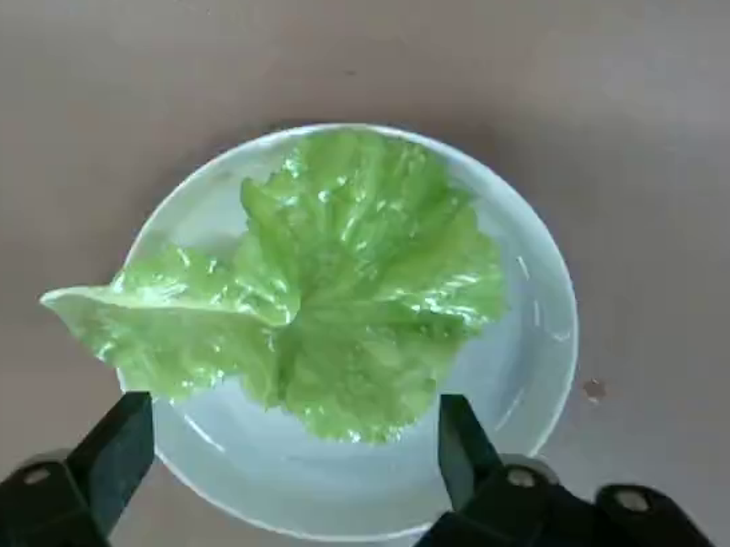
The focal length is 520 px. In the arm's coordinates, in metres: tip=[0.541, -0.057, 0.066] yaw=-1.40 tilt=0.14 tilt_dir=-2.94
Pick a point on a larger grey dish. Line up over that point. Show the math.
Larger grey dish: pixel (523, 337)
Where the gripper would land: (306, 326)
Gap right in the image ≈ 0.088 m
Gap up in the image ≈ -0.006 m
Image right, in the arm's axes = (cos(yaw), sin(yaw)) = (cos(-1.40), sin(-1.40)) = (0.170, -0.985)
Image up, in the arm's axes = (-sin(yaw), cos(yaw)) = (0.985, 0.170)
Move = gap right × image right + gap up × image up = 0.088 × (0.170, -0.985) + (-0.006) × (0.985, 0.170) = (0.009, -0.088) m
Goal = tip + move = (0.541, -0.057) + (0.009, -0.088) = (0.550, -0.145) m
Length of the move = √(0.009² + (-0.088)²) = 0.088 m
Lined up before moving (within 0.02 m)? 0.088 ≥ 0.02, so no
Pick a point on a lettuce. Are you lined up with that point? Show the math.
Lettuce: pixel (312, 288)
Where the gripper would land: (306, 326)
Gap right in the image ≈ 0.003 m
Gap up in the image ≈ 0.018 m
Image right, in the arm's axes = (cos(yaw), sin(yaw)) = (cos(-1.40), sin(-1.40)) = (0.170, -0.985)
Image up, in the arm's axes = (-sin(yaw), cos(yaw)) = (0.985, 0.170)
Move = gap right × image right + gap up × image up = 0.003 × (0.170, -0.985) + 0.018 × (0.985, 0.170) = (0.018, 0.000) m
Goal = tip + move = (0.541, -0.057) + (0.018, 0.000) = (0.559, -0.057) m
Length of the move = √(0.018² + 0.000²) = 0.018 m
Lined up (within 0.02 m)? 0.018 < 0.02, so yes
